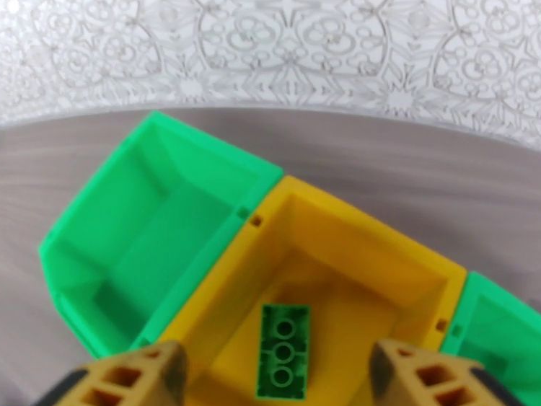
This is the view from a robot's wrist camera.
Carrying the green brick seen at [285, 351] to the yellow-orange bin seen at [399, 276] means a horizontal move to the right in the frame.
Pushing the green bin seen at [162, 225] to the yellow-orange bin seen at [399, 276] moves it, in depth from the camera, closer
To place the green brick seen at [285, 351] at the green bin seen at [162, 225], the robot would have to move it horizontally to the left in the image.
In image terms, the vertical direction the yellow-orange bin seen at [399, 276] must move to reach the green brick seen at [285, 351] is down.
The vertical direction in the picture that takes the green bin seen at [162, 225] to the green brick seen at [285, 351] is down.
